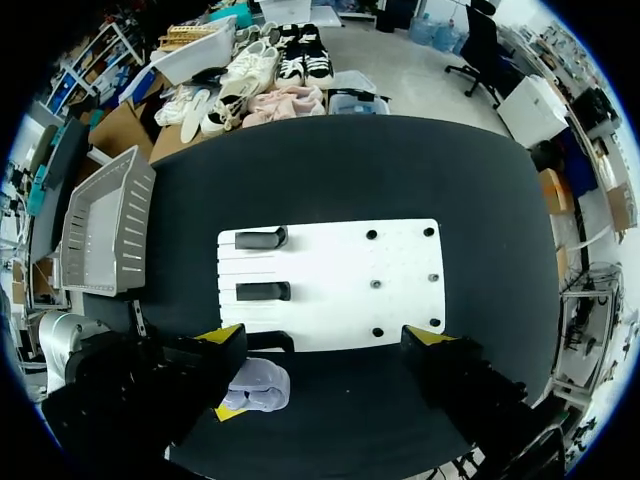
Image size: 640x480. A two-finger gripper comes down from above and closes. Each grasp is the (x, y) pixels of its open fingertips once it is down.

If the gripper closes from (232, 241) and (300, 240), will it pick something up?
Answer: Yes

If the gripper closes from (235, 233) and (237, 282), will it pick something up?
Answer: No

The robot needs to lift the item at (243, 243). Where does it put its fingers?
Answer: [[265, 226], [266, 258]]

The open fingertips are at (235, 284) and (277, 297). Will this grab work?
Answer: No

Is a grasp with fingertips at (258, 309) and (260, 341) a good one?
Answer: No

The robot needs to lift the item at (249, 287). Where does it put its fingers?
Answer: [[266, 273], [268, 307]]

